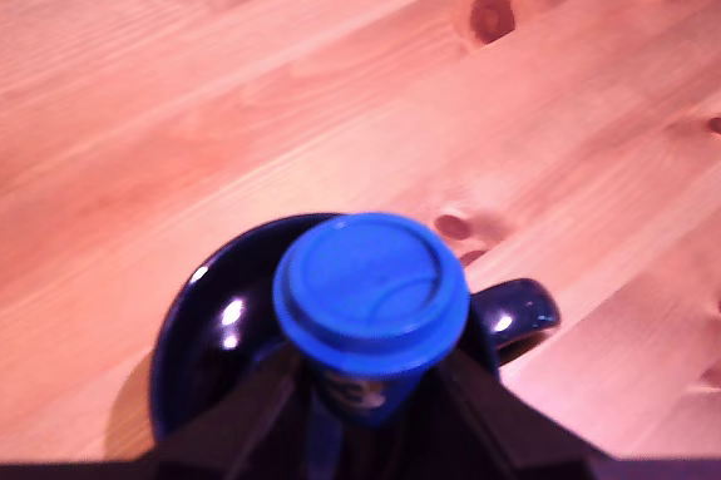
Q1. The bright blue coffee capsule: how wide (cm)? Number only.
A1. 3.0

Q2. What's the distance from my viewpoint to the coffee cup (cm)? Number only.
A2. 14.9

